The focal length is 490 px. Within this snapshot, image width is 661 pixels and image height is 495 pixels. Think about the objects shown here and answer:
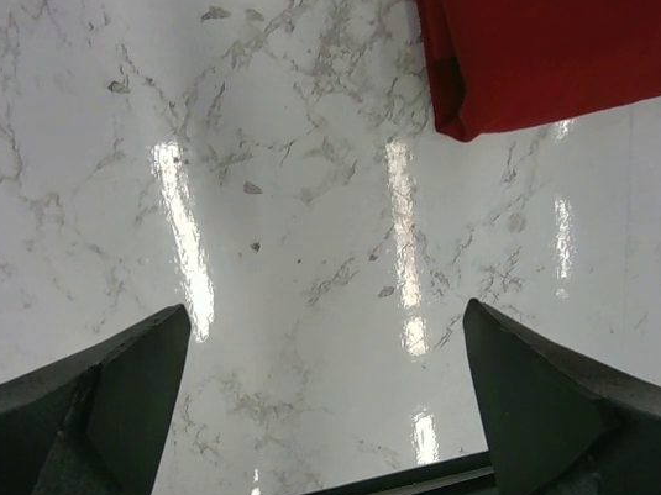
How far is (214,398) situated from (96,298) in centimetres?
9.4

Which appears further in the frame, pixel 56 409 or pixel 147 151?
pixel 147 151

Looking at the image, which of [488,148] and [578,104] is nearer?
[578,104]

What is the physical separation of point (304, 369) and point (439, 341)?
0.090m

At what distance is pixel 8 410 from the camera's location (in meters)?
0.071

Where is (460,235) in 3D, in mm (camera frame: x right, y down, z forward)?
(81, -8, 301)

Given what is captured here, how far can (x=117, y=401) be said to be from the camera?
100 millimetres

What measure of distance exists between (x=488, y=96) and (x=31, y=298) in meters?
0.271

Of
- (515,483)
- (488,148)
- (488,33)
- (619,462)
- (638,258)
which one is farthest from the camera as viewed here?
(638,258)

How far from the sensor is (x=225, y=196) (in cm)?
27.3

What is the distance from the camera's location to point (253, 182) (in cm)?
27.3

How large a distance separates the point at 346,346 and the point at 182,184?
141mm

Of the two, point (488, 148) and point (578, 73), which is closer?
point (578, 73)

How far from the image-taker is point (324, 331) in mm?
304

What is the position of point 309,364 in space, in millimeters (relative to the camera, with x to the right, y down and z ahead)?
(-13, 75, 309)

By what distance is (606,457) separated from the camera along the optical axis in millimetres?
73

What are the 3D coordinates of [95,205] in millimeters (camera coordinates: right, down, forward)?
(-128, -23, 263)

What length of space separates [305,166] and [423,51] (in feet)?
0.298

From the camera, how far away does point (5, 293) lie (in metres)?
0.268

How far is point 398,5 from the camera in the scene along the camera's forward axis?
26.1cm

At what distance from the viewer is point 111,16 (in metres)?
0.241

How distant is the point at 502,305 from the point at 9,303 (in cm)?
29.9

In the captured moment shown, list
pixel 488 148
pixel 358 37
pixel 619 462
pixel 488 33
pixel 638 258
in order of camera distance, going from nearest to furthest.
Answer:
pixel 619 462, pixel 488 33, pixel 358 37, pixel 488 148, pixel 638 258
